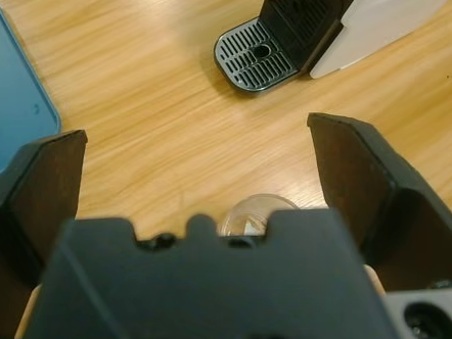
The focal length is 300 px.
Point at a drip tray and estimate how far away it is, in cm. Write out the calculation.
Pixel: (253, 61)
Endpoints: (229, 31), (272, 86)
Span in the image = √((272 - 229)² + (86 - 31)²) = 70 px
True span ≈ 8.3 cm
Depth = focal length × true span / span in the image = 300 × 8.3 / 70 = 35.6 cm
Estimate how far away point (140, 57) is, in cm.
36.6
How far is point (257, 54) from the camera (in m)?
0.35
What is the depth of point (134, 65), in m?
0.36
